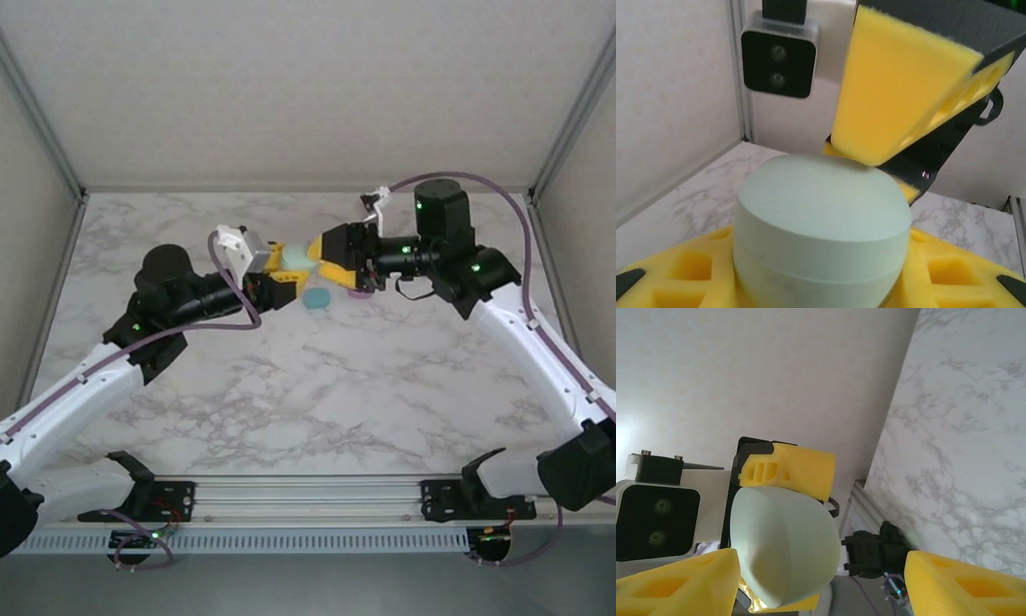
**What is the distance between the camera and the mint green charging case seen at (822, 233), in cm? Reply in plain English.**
The distance from the camera to the mint green charging case seen at (822, 233) comes out to 5.1 cm.

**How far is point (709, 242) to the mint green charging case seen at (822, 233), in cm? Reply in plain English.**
The estimated distance from the mint green charging case seen at (822, 233) to point (709, 242) is 3.5 cm.

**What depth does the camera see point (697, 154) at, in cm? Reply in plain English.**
Along the camera's viewing axis, point (697, 154) is 76.1 cm out.

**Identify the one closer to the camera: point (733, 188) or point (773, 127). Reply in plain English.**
Of point (773, 127) and point (733, 188), the one nearer the lens is point (733, 188).

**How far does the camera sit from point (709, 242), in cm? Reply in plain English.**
The distance between the lens and point (709, 242) is 7.1 cm.

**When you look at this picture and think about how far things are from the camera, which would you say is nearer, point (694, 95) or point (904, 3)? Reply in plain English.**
Comparing point (694, 95) and point (904, 3), the smaller distance from the camera belongs to point (904, 3).

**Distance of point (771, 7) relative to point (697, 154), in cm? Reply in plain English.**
The real-world distance between point (697, 154) and point (771, 7) is approximately 68.2 cm.

